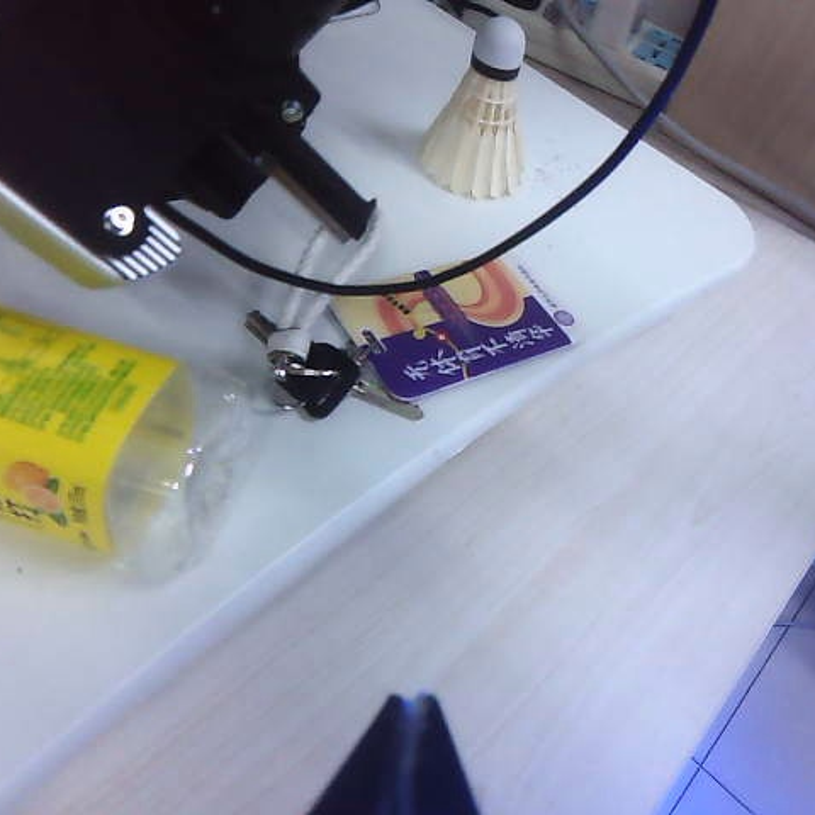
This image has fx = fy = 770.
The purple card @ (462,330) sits 27 cm from the gripper's fingertips.
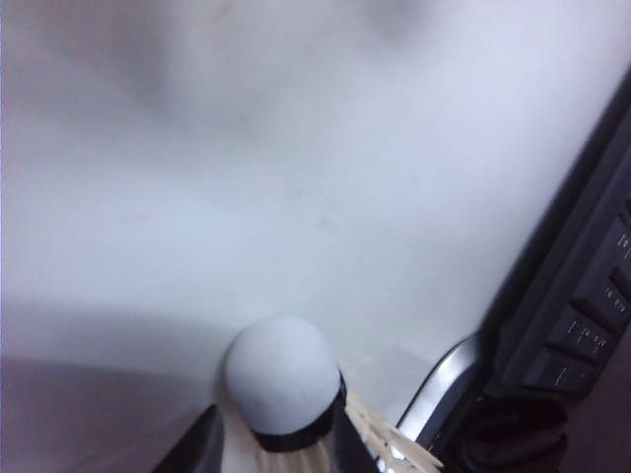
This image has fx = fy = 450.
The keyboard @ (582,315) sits 14 cm from the gripper's fingertips.
